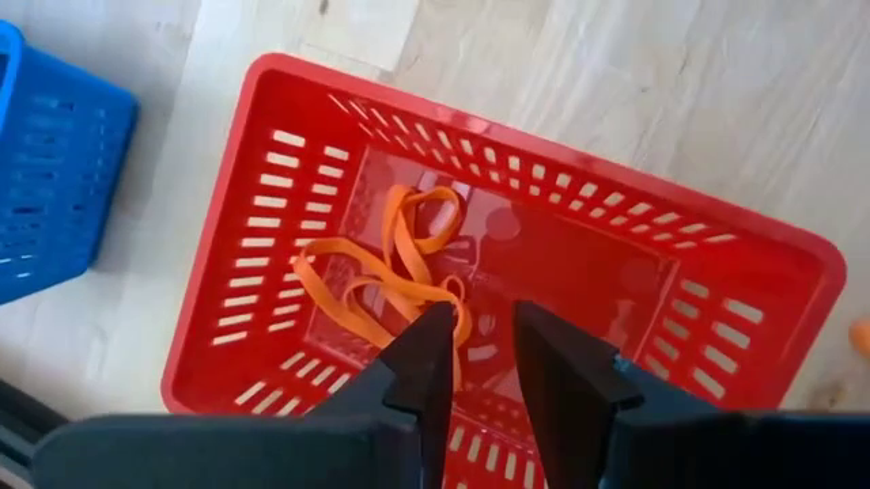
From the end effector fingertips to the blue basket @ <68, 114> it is one hundred seventy-four millimetres.
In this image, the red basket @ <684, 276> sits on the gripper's right.
